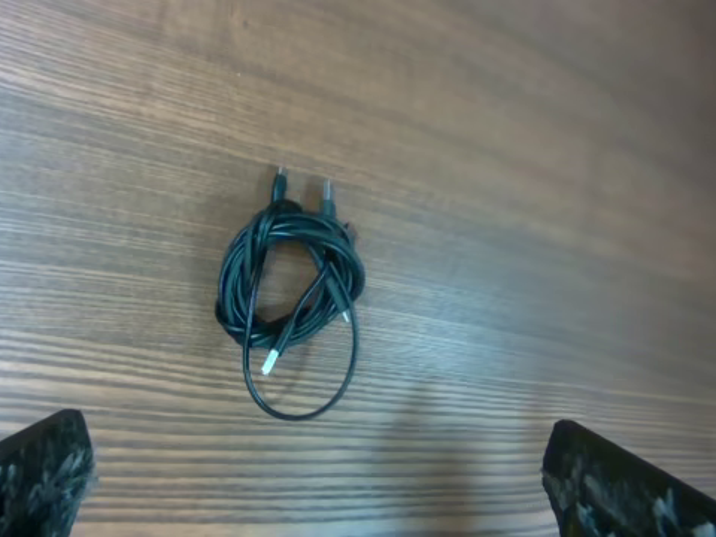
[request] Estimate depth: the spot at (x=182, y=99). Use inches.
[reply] 10.8 inches
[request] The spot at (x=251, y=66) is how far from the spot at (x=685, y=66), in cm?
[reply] 46.9 centimetres
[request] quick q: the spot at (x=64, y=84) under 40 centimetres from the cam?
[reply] yes
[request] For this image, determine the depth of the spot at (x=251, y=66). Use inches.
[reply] 11.6 inches
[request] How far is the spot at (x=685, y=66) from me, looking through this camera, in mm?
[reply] 519 millimetres
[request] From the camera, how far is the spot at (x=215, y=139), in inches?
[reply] 11.1 inches
